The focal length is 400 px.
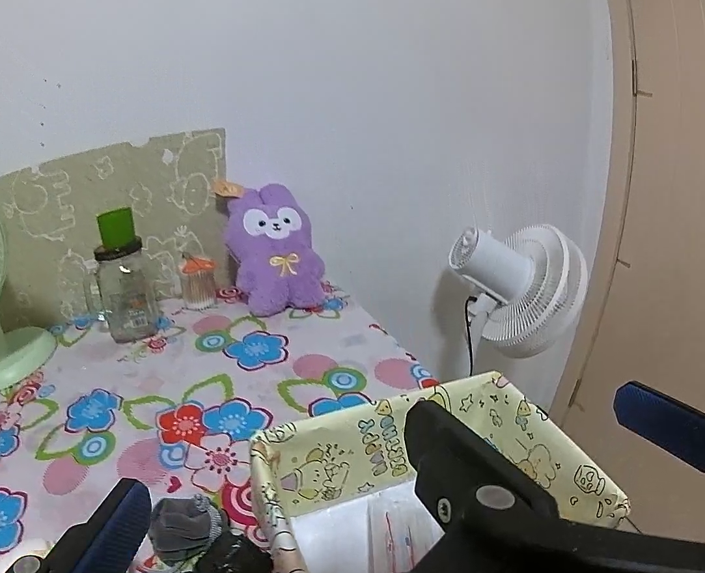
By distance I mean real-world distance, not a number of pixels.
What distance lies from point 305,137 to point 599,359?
3.516ft

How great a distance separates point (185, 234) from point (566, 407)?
129.7 centimetres

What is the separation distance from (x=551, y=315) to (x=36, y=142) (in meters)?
0.919

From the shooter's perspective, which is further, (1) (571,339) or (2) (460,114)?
(1) (571,339)

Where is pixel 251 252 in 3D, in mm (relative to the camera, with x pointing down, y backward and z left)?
(-54, -586, 148)

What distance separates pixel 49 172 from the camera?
0.493 m

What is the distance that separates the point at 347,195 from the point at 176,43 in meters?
0.413

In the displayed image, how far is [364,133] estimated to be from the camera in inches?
28.14

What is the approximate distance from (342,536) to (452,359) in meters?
0.834

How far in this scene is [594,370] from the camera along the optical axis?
111.6 centimetres

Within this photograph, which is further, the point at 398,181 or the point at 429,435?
the point at 398,181

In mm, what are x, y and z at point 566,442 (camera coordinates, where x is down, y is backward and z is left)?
(93, -222, -144)

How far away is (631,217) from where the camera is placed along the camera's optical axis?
0.948 metres

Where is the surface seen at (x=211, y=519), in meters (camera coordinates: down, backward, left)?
(0.156, -0.227, 0.095)

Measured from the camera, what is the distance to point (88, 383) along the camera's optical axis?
1.362ft

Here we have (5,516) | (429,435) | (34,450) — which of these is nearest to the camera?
(429,435)

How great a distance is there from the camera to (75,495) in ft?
0.842

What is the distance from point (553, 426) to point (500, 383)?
2.29 inches

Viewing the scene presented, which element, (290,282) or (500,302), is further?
(500,302)

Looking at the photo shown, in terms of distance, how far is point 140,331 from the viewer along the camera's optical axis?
511 mm

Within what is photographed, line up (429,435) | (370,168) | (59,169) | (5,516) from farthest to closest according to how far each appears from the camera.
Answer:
(370,168)
(59,169)
(5,516)
(429,435)

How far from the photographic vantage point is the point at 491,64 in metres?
0.762

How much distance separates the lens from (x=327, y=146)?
2.276ft
